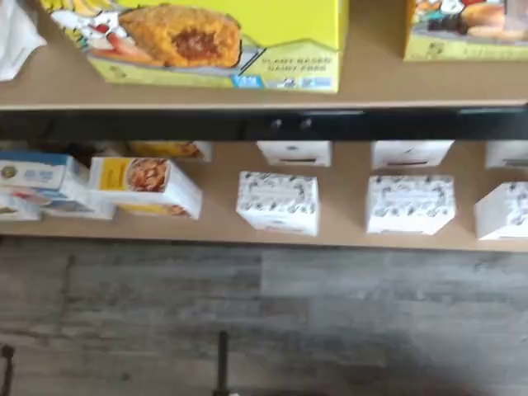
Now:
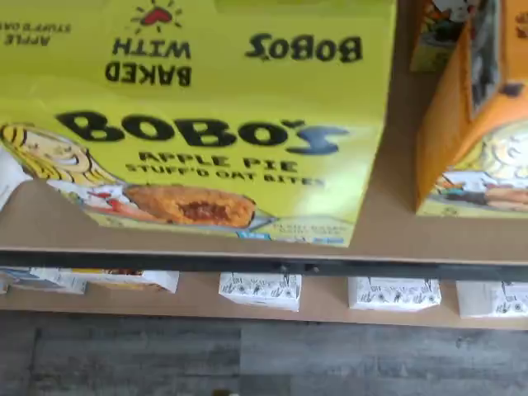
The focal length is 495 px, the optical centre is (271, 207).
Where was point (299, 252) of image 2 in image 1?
[291, 100]
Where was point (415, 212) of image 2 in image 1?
[403, 58]
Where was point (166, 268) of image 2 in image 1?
[172, 136]
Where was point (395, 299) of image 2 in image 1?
[408, 214]
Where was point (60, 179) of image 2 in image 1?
[62, 8]
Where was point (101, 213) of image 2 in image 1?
[104, 58]
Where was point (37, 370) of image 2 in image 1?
[70, 293]
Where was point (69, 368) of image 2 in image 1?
[101, 291]
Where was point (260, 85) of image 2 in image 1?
out of view
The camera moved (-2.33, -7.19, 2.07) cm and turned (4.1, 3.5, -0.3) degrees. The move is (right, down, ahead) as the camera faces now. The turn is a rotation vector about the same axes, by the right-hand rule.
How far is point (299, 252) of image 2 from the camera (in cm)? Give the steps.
Same point in image 1: (291, 100)
Lens distortion: small
With the camera's turn undone = (291, 100) rotated by (-4.1, -3.5, 0.3) degrees = (261, 137)
Disparity in y = 137 − 252 = -115 px
Pixels from centre = 137 − 207 = -70 px
Depth = (focal length × move down − pixels from centre × move ahead) ÷ disparity = (495 × (-7.19) − (-70) × 2.07) ÷ (-115) = (-3559.05 − (-144.9)) ÷ (-115) = -3414.15 ÷ (-115) = 29.7 cm
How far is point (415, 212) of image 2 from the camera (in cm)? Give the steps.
Same point in image 1: (403, 58)
Lens distortion: small
With the camera's turn undone = (403, 58) rotated by (-4.1, -3.5, 0.3) degrees = (370, 98)
Disparity in y = 98 − 212 = -114 px
Pixels from centre = 98 − 207 = -109 px
Depth = (focal length × move down − pixels from centre × move ahead) ÷ disparity = (495 × (-7.19) − (-109) × 2.07) ÷ (-114) = (-3559.05 − (-225.63)) ÷ (-114) = -3333.42 ÷ (-114) = 29.2 cm
